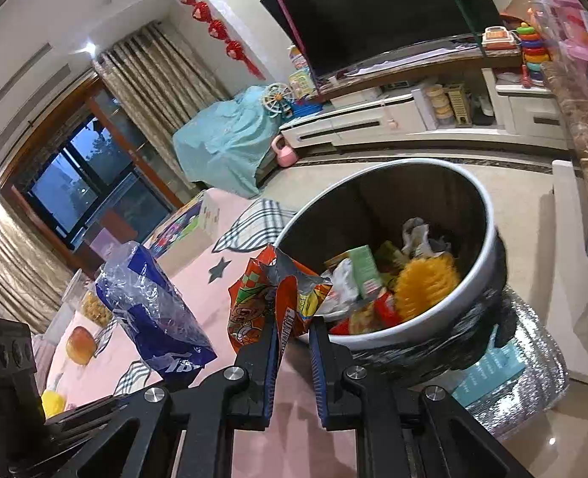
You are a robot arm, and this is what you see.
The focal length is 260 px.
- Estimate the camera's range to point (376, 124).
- About 121.2 centimetres.
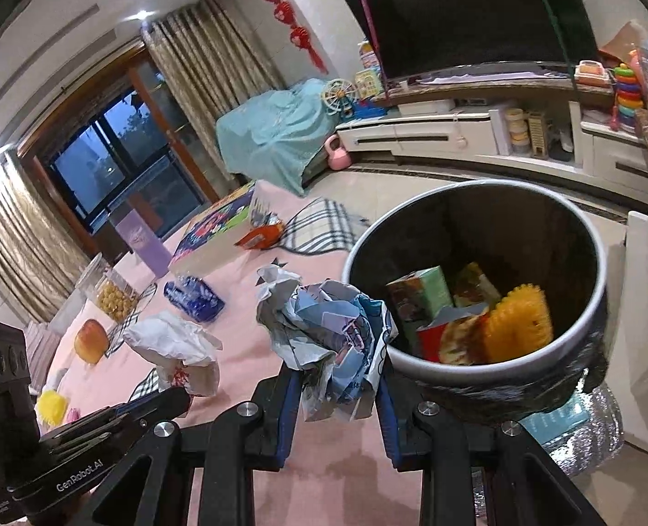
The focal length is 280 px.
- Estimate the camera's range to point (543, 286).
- About 20.2 centimetres.
